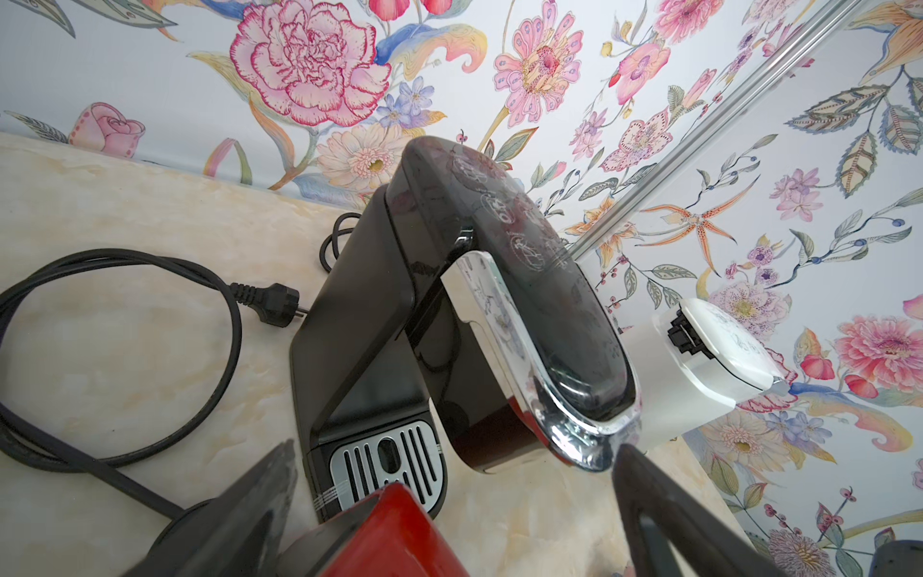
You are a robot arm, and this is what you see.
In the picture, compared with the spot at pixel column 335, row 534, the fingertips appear higher.
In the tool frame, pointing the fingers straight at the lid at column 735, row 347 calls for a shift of 29.4 centimeters right and 12.4 centimeters down.
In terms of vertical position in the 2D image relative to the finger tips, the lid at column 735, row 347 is further up.
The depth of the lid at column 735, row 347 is 34.1 centimeters.
